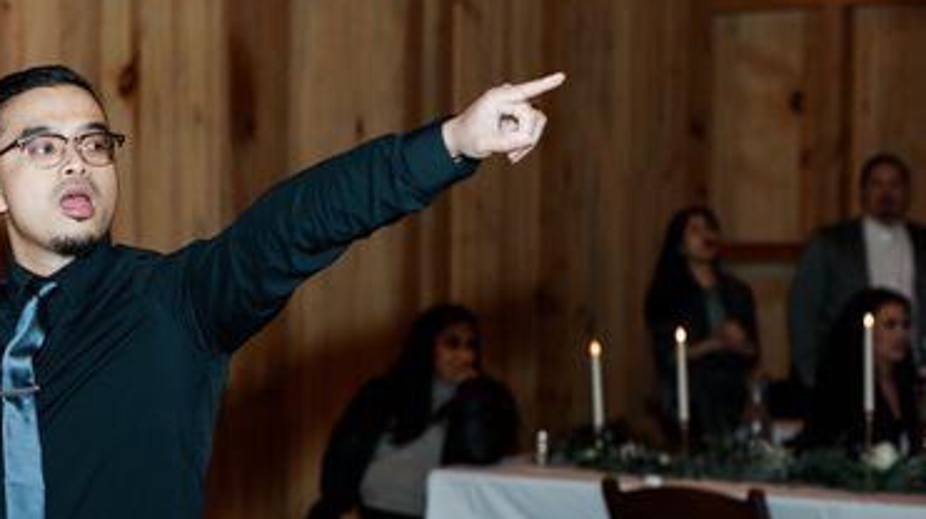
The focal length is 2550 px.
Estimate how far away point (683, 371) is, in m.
7.016
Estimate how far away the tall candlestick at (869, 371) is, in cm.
669.5
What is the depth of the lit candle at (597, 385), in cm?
710.7
